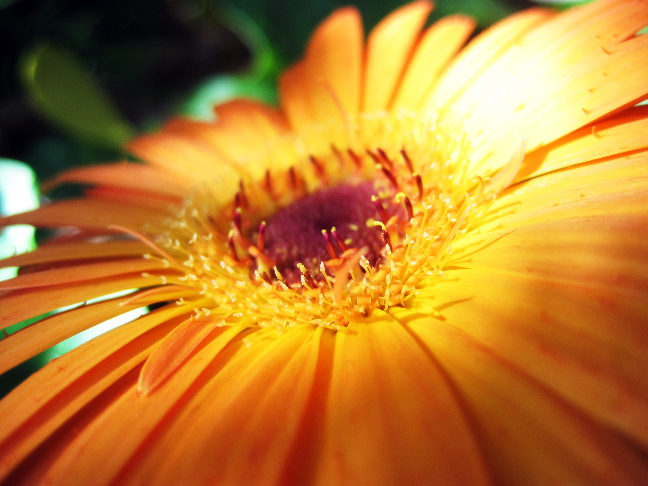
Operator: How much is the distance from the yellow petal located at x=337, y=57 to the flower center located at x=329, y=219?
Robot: About 0.024 metres, straight-line.
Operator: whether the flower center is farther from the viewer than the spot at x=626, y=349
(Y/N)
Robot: Y
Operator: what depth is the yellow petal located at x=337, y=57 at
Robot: I'd say 0.074 metres.
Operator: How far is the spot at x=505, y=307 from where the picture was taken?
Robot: The camera is 0.041 metres from the spot at x=505, y=307.
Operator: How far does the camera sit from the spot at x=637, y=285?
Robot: 0.038 metres from the camera.
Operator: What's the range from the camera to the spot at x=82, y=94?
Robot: I'd say 0.084 metres.
